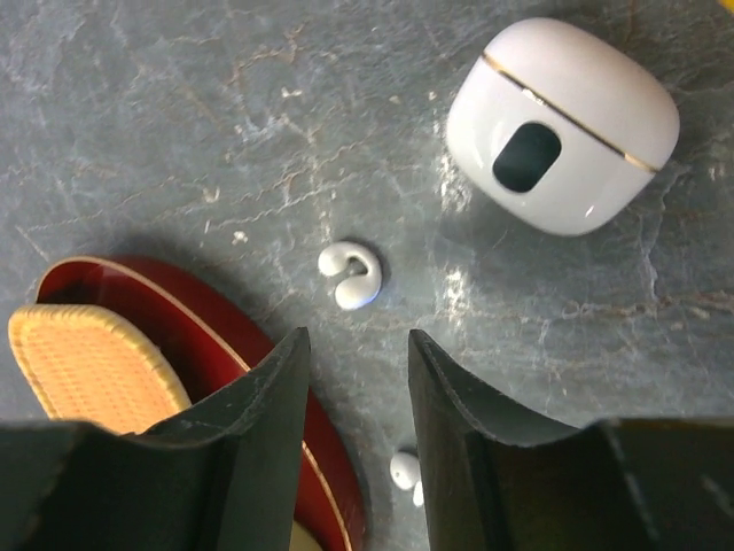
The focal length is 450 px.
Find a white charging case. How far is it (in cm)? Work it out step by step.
Pixel: (562, 126)
Endpoints: (471, 69), (645, 185)
Size in the image = sqrt((645 - 471)^2 + (185 - 69)^2) = 209 px
Physical size: about 5.2 cm
Distance = focal length * physical size / size in the image = 450 * 5.2 / 209 = 11.2 cm
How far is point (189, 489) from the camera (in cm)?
5.1
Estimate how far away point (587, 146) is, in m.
0.104
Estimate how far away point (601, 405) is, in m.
0.155
